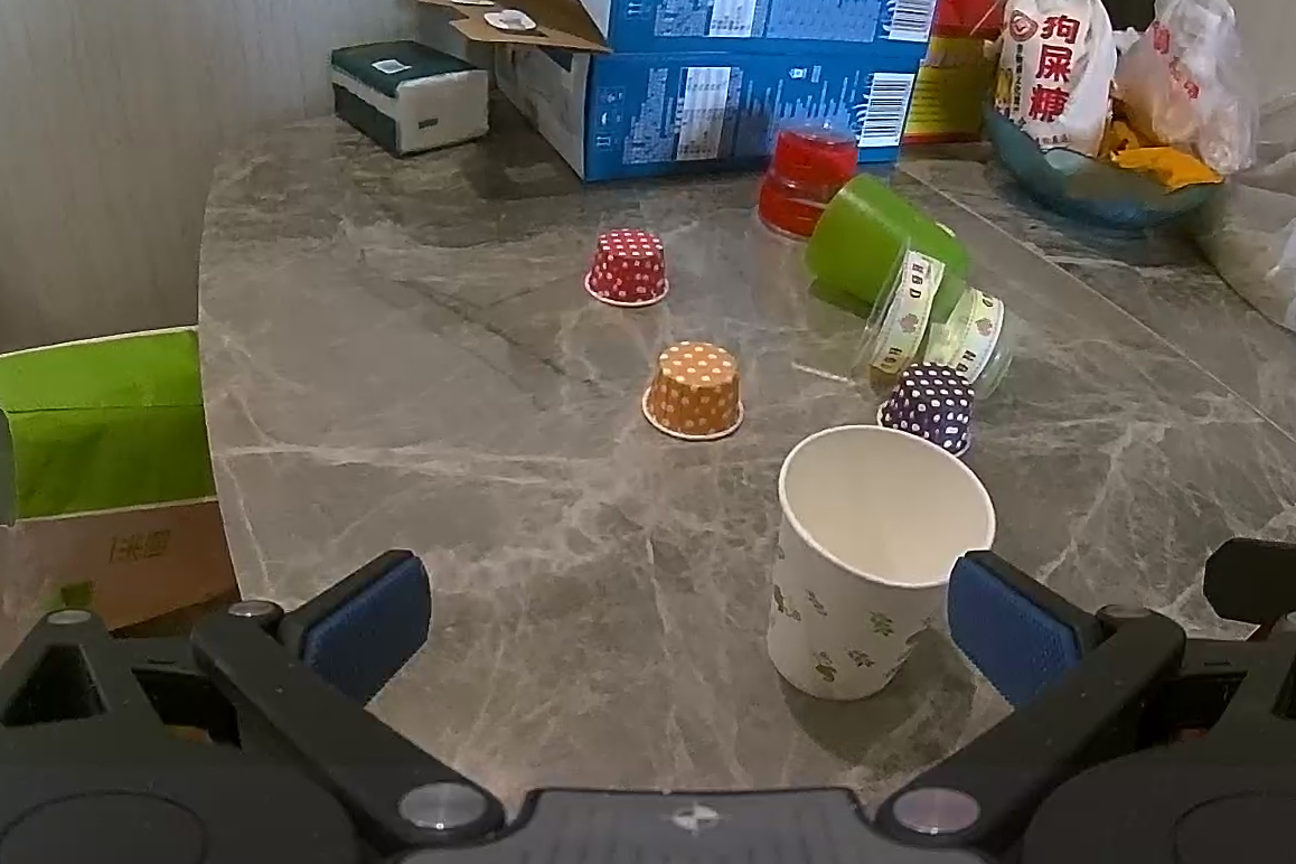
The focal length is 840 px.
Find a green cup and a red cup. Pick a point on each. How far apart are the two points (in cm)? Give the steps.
Green cup: at (857, 244), depth ≈ 48.0 cm
Red cup: at (628, 274), depth ≈ 47.6 cm
Gap across the image ≈ 13.5 cm
Depth gap = 48.0 - 47.6 = 0.4 cm
Distance = √(gap across the image² + depth gap²) = √(13.5² + 0.4²) = 13.5 cm
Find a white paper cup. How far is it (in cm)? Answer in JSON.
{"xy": [883, 512], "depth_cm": 28.5}
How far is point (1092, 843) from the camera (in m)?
0.050
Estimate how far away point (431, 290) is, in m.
0.476
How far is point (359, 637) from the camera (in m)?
0.109
